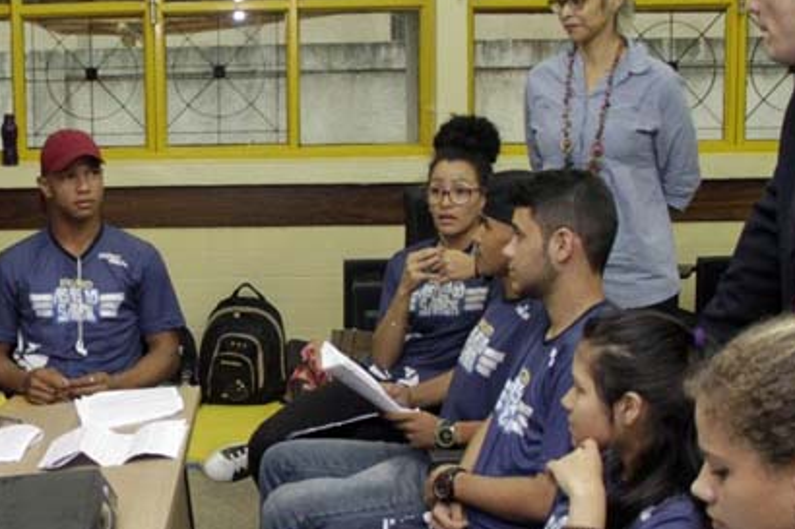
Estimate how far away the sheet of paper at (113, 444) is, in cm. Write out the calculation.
Edges: (46, 451), (186, 437)
Actual size ≈ 27.9 cm
Size in the image = √((186 − 46)² + (451 − 437)²) = 141 px
Focal length ≈ 1250 px
Depth = focal length × actual size ÷ size in the image = 1250 × 27.9 ÷ 141 = 247.3 cm
